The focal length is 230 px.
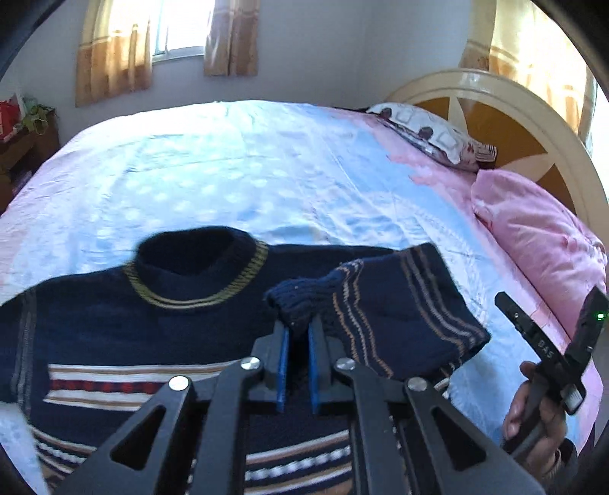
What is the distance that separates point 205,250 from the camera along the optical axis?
9.71 inches

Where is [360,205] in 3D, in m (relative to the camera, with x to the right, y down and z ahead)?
(0.115, -0.101, 0.408)

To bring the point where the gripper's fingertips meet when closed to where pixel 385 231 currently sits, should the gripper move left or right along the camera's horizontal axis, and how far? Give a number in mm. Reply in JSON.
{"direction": "right", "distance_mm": 148}

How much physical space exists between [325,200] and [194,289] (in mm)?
271

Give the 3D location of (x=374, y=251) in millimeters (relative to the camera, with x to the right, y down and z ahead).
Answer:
(104, -13, 303)

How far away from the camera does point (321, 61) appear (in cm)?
142.0

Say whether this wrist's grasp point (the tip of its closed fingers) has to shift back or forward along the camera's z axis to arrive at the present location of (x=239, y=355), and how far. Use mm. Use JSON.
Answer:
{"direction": "forward", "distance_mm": 74}

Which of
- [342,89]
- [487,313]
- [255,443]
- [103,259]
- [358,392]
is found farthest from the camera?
[342,89]

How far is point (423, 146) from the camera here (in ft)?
2.499

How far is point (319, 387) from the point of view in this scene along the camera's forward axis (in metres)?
0.071

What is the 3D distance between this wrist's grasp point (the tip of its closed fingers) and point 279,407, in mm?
66

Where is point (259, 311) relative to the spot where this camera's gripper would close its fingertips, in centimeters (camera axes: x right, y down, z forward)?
(-3.8, 1.7, 10.1)

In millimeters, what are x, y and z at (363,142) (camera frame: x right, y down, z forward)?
(215, -387, 670)

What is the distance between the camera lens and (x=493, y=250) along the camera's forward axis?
15.81 inches

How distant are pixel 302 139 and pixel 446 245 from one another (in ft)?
1.512

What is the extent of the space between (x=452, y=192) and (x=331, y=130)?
0.440m

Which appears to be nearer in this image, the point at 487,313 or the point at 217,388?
the point at 217,388

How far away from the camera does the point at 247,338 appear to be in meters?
0.215

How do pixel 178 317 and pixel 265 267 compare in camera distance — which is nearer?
pixel 178 317

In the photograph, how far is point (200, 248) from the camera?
246 millimetres

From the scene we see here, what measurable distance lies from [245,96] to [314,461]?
2070 mm

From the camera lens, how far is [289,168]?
46.2cm

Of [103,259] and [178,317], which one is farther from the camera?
[103,259]

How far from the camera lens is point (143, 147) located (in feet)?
1.553

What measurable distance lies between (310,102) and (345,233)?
1.895 metres

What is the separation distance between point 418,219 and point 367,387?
1.427 feet

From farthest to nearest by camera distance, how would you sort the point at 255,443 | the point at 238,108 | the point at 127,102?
1. the point at 127,102
2. the point at 238,108
3. the point at 255,443
